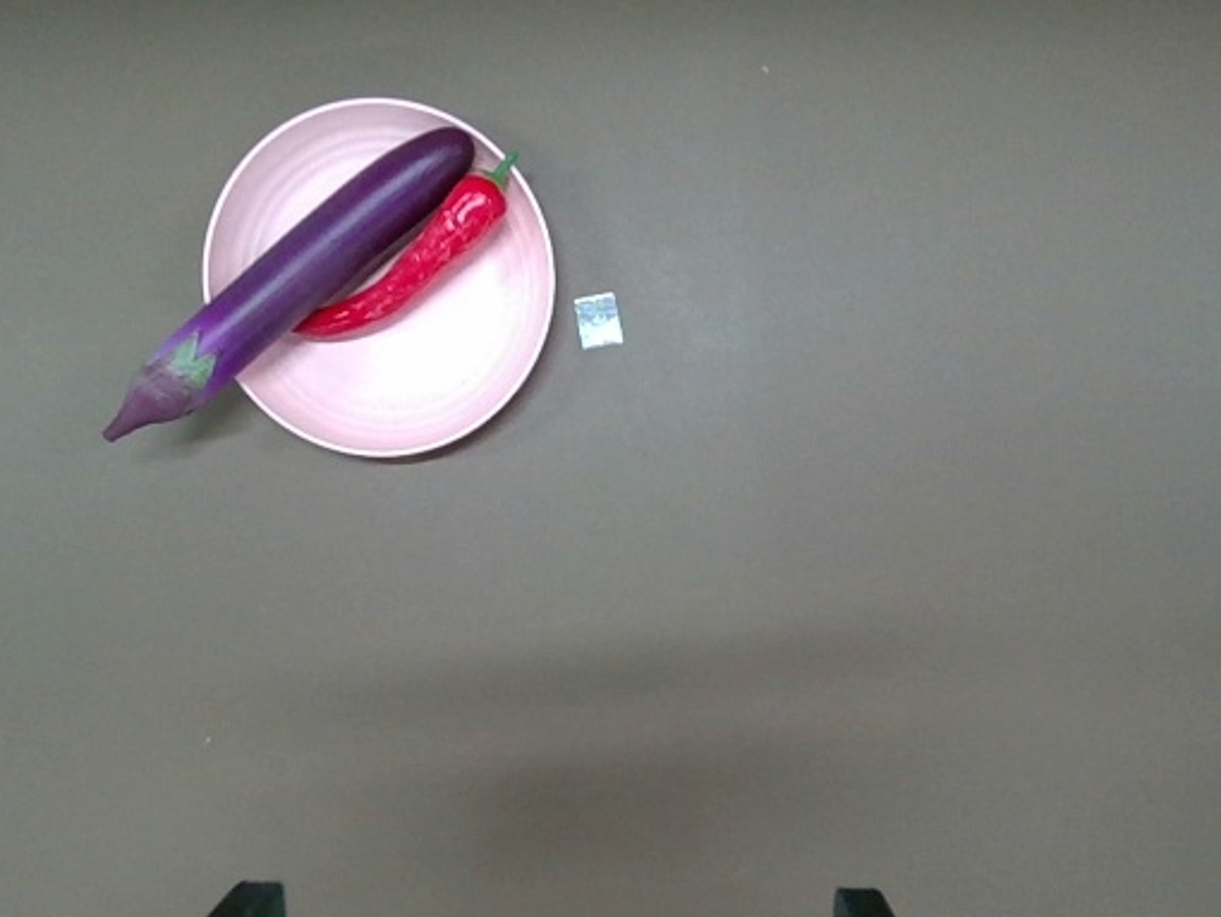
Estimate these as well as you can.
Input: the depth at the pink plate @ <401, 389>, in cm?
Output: 54.8 centimetres
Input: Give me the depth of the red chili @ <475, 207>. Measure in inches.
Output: 20.2 inches
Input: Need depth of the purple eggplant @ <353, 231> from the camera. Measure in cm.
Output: 50.2 centimetres
